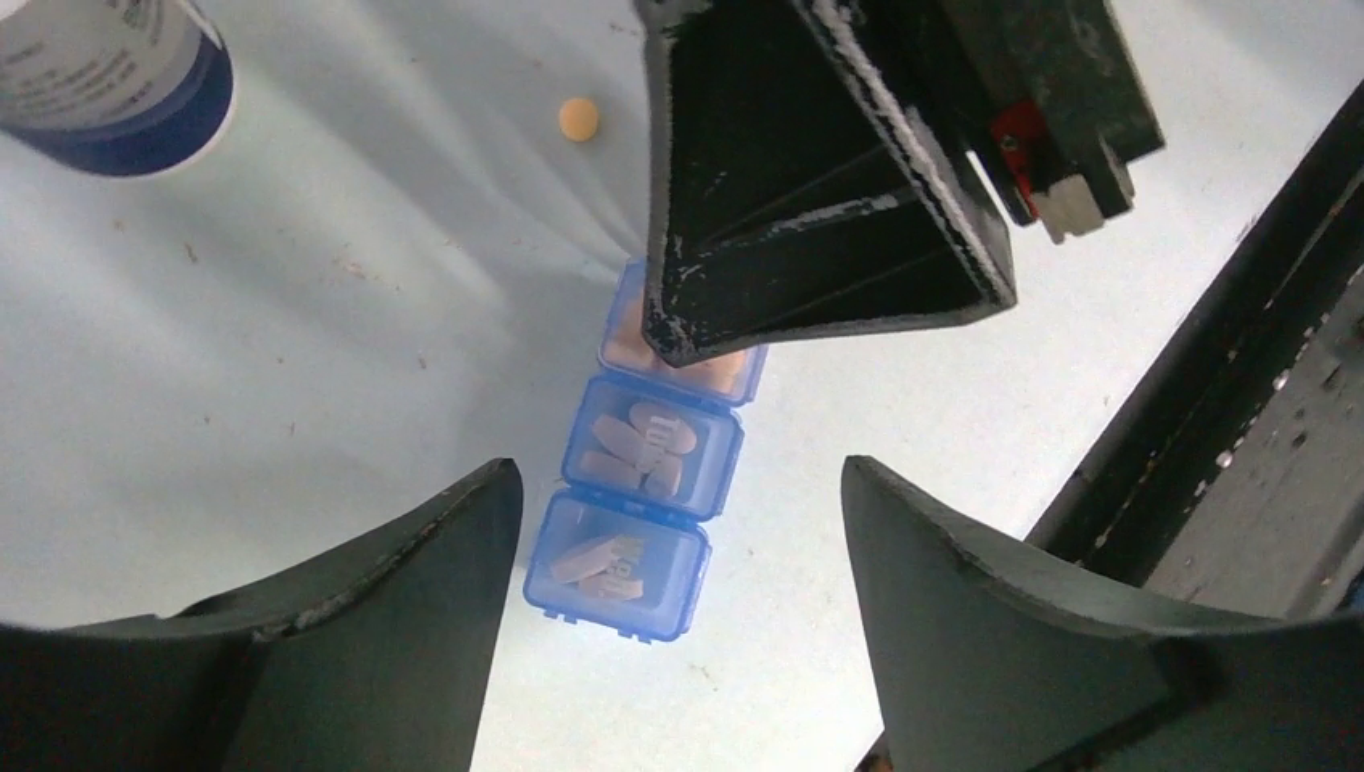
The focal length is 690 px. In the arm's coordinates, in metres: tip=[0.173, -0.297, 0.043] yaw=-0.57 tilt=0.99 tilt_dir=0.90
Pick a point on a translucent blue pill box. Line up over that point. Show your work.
Translucent blue pill box: pixel (650, 451)
Going straight down, the gripper lands at: (671, 474)
Error right in the picture ≈ -0.005 m
Error up in the picture ≈ 0.005 m
Picture right, in the arm's axes = (cos(yaw), sin(yaw)) = (cos(-0.57), sin(-0.57)) = (0.842, -0.540)
Picture up, in the arm's axes = (-sin(yaw), cos(yaw)) = (0.540, 0.842)
Move = error right × picture right + error up × picture up = -0.005 × (0.842, -0.540) + 0.005 × (0.540, 0.842) = (-0.002, 0.007) m
Target = tip + move = (0.173, -0.297) + (-0.002, 0.007) = (0.171, -0.290) m
Length of the move = √((-0.002)² + 0.007²) = 0.007 m
Lined up to begin with (within 0.02 m)? 0.007 < 0.02, so yes
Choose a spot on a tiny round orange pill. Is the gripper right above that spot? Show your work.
Tiny round orange pill: pixel (579, 116)
Going straight down, the gripper lands at: (671, 474)
Error right in the picture ≈ -0.022 m
Error up in the picture ≈ 0.096 m
Picture right, in the arm's axes = (cos(yaw), sin(yaw)) = (cos(-0.57), sin(-0.57)) = (0.842, -0.540)
Picture up, in the arm's axes = (-sin(yaw), cos(yaw)) = (0.540, 0.842)
Move = error right × picture right + error up × picture up = -0.022 × (0.842, -0.540) + 0.096 × (0.540, 0.842) = (0.033, 0.093) m
Target = tip + move = (0.173, -0.297) + (0.033, 0.093) = (0.206, -0.204) m
Length of the move = √(0.033² + 0.093²) = 0.099 m
Lined up (within 0.02 m)? 0.099 ≥ 0.02, so no
